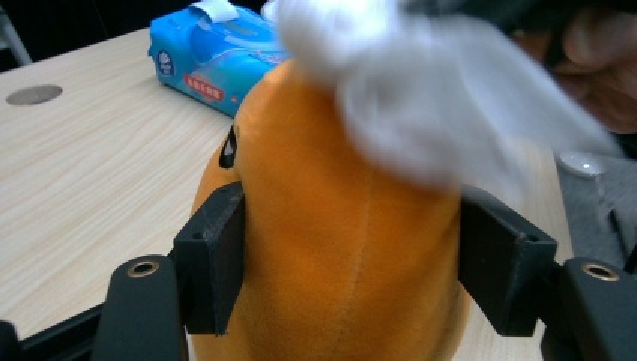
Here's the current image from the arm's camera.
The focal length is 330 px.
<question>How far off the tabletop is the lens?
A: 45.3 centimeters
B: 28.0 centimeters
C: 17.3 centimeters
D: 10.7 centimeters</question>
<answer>C: 17.3 centimeters</answer>
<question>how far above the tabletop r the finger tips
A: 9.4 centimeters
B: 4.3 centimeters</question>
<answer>A: 9.4 centimeters</answer>
